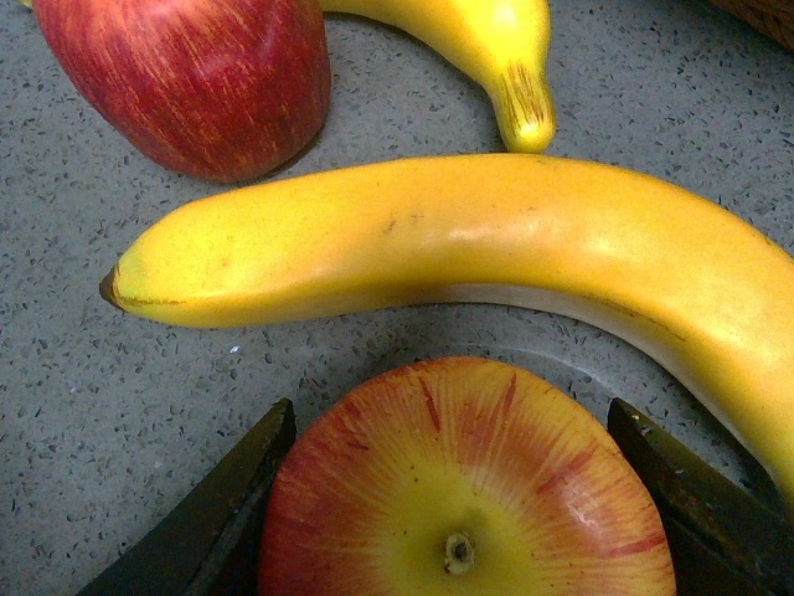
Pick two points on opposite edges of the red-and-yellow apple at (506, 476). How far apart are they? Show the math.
Physical size ≈ 5.3 cm
Opposite edges: (277, 476), (637, 476)
Size in pixels = 637 - 277 = 360 px
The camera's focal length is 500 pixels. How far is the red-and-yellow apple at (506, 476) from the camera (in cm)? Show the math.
Distance from the camera = focal length · physical size / size in pixels = 500 · 5.3 / 360 = 7.4 cm
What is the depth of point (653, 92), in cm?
16.5
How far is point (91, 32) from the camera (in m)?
0.102
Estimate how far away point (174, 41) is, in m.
0.104
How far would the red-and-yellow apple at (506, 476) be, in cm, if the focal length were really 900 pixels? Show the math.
Distance from the camera = focal length · physical size / size in pixels = 900 · 5.3 / 360 = 13.2 cm
